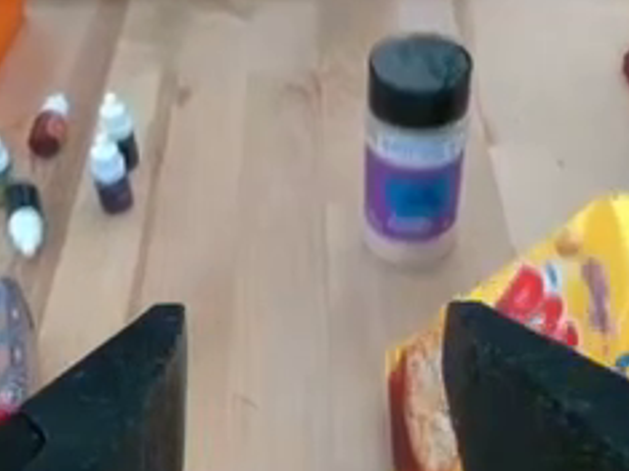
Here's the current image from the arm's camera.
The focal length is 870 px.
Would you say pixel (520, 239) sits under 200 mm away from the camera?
no

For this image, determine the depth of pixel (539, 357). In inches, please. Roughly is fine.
roughly 4 in

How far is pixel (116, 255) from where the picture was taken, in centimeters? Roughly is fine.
roughly 45 cm

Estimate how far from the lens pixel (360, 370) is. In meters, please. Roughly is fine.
roughly 0.40 m

